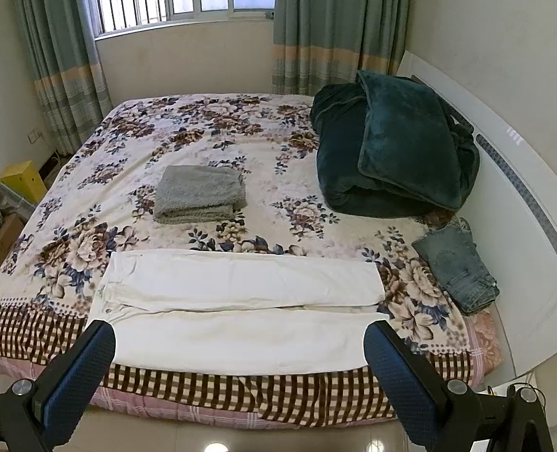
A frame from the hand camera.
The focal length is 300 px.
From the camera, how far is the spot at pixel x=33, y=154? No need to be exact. ~1.8 m
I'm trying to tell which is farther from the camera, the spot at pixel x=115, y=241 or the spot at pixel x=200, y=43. The spot at pixel x=200, y=43
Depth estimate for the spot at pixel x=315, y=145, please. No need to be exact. ~1.4 m
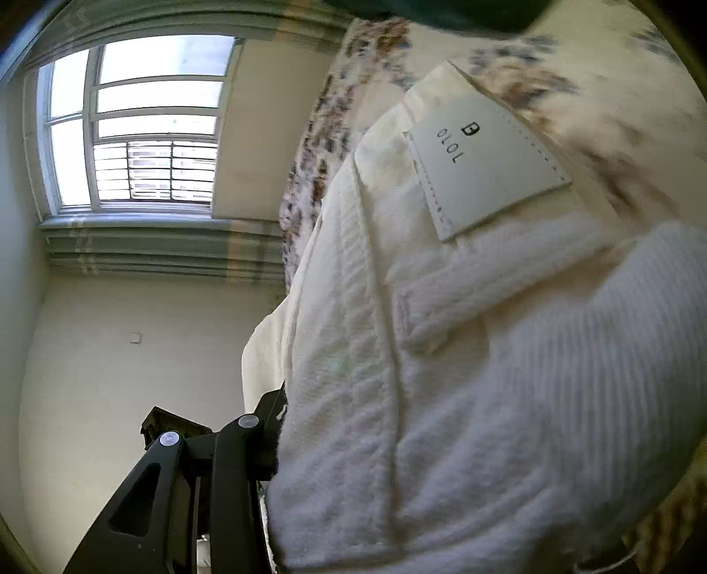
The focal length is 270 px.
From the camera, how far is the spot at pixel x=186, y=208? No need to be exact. ~2.2 m
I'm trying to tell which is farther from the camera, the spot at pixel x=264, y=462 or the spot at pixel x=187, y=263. The spot at pixel x=187, y=263
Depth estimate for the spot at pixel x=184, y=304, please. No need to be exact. ~2.3 m
